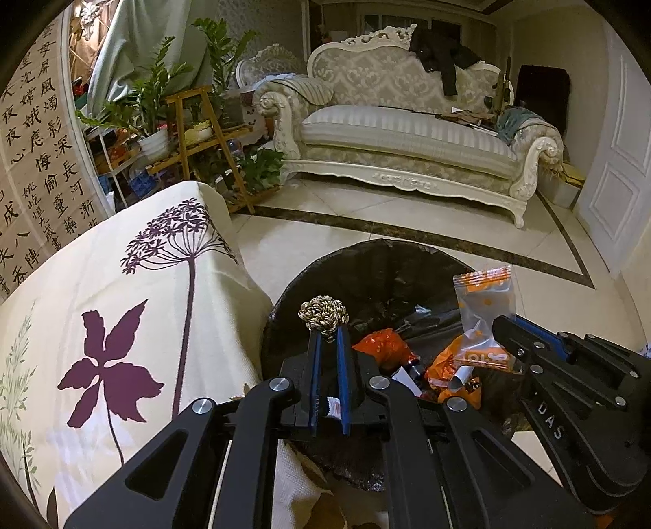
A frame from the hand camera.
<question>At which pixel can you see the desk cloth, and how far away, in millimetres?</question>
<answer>(x=121, y=325), 145mm</answer>
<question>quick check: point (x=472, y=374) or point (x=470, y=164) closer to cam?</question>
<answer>That's point (x=472, y=374).</answer>
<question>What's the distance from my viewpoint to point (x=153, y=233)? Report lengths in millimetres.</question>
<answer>Maybe 225mm.</answer>
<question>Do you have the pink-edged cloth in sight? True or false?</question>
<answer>false</answer>
